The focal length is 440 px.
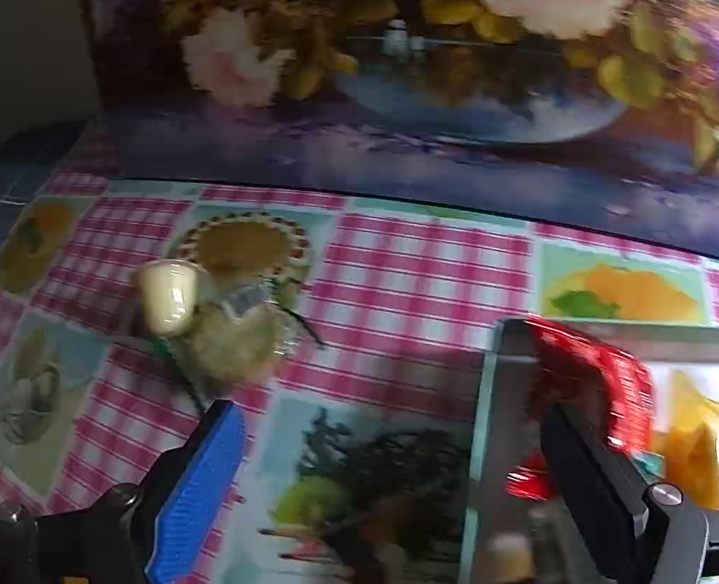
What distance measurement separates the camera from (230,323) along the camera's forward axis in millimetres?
220

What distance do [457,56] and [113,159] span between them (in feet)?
1.161

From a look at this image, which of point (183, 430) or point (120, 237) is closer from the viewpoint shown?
point (183, 430)

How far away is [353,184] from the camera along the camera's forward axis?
285 millimetres

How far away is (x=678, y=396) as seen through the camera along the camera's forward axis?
0.579ft

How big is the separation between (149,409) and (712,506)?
0.908ft

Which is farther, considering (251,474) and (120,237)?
(120,237)

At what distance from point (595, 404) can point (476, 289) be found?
10.2 centimetres

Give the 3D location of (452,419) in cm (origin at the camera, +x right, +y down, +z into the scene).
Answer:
(4.3, 6.1, 19.7)

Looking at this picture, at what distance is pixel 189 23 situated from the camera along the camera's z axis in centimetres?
23.9

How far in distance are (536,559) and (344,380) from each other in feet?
0.415

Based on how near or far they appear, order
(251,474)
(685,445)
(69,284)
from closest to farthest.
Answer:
(685,445) < (251,474) < (69,284)

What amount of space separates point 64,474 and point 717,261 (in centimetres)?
43.8

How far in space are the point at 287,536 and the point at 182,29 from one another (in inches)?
12.33

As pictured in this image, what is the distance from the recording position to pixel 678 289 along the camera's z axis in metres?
0.213

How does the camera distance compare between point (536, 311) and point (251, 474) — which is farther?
point (536, 311)

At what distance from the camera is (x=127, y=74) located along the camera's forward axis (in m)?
0.279

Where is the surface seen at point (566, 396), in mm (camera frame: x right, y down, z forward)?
(84, 43, 160)

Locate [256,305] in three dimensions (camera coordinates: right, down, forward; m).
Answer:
(-0.054, 0.007, 0.225)

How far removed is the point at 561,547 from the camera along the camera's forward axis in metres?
0.119

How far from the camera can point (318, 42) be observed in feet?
0.745

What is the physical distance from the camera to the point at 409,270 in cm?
24.9

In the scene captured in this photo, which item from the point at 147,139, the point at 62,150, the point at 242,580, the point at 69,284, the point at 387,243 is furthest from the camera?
the point at 62,150
